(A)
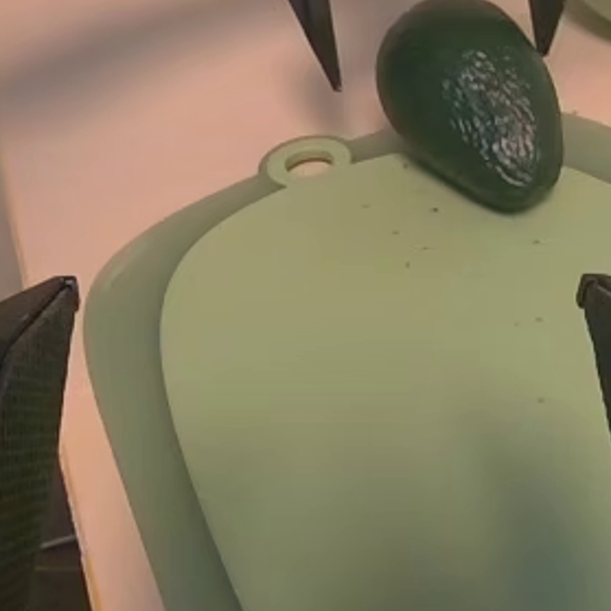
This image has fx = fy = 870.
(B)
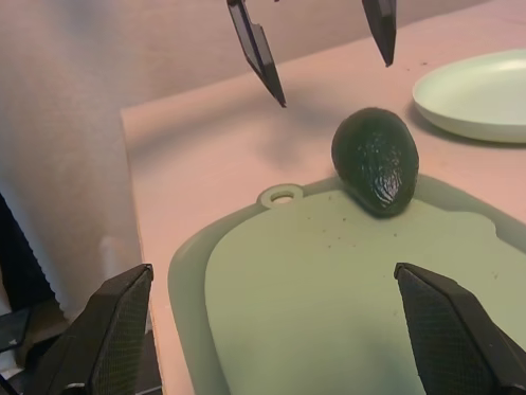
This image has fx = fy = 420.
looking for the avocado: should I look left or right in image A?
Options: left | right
right
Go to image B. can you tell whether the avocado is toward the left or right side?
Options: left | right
right
